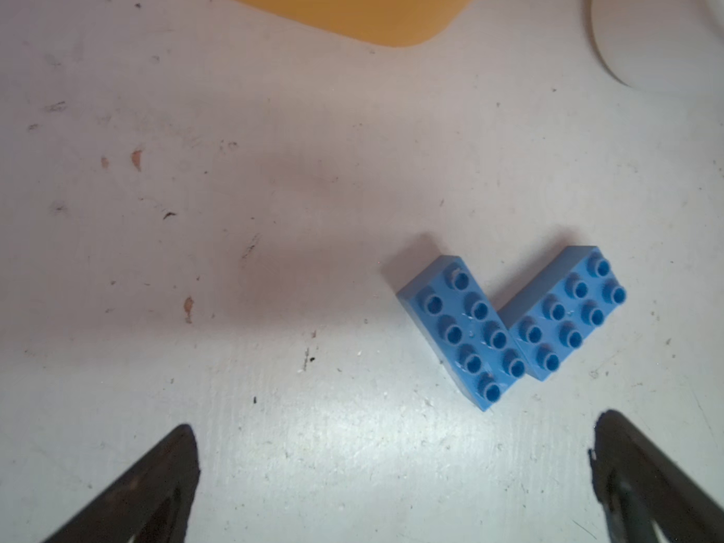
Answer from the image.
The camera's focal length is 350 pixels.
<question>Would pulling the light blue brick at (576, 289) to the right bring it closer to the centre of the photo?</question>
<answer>no</answer>
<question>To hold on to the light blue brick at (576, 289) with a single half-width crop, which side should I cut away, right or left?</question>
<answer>left</answer>
